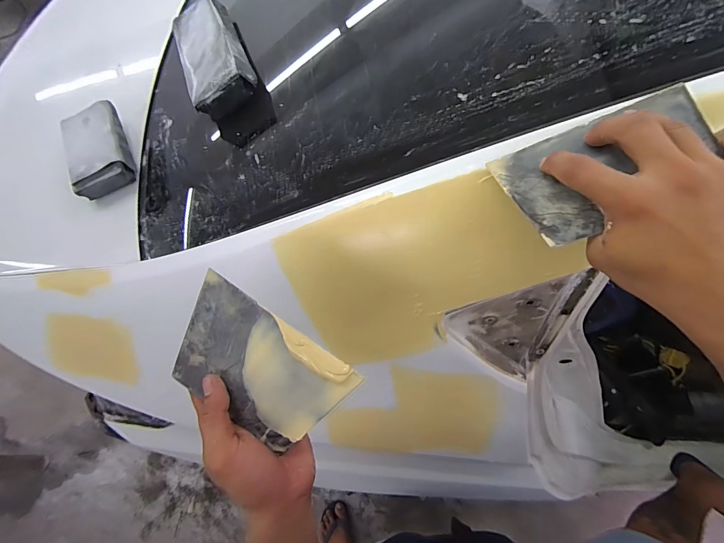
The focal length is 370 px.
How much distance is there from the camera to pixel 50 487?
4.521ft

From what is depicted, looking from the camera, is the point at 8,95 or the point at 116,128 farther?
the point at 8,95

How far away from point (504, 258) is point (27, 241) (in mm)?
850

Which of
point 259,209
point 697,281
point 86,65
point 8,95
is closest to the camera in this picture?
point 697,281

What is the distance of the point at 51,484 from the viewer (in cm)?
139.0

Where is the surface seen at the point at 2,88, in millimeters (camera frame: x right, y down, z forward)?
(-703, -357, 725)

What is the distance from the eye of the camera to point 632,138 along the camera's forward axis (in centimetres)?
23.4

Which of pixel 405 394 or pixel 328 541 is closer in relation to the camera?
pixel 405 394

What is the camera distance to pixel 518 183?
297 mm

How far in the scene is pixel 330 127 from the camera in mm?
414

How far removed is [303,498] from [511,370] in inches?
11.18

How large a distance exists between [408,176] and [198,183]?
28.2cm

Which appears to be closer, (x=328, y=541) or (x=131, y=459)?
(x=328, y=541)

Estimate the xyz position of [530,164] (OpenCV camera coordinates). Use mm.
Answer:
(136, -87, 300)

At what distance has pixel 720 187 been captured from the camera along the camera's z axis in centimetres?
20.7

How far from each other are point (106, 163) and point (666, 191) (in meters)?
0.592

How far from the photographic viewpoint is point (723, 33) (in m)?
0.295

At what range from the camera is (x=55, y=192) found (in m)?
0.794

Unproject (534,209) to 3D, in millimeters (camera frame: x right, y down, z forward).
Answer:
(131, -47, 281)

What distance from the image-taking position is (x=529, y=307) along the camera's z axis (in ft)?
1.314

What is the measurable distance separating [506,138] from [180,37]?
1.747 feet

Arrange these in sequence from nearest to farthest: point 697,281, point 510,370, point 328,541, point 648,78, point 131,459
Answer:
1. point 697,281
2. point 648,78
3. point 510,370
4. point 328,541
5. point 131,459

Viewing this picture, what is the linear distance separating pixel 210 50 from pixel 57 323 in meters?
0.416
